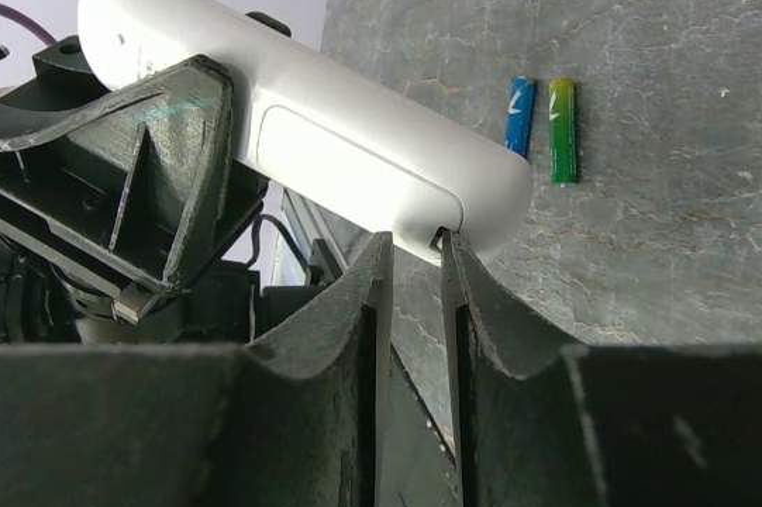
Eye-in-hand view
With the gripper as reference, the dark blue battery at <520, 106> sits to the right.
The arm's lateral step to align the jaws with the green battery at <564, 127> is six centimetres to the right.
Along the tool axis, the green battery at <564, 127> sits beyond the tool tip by seven centimetres.
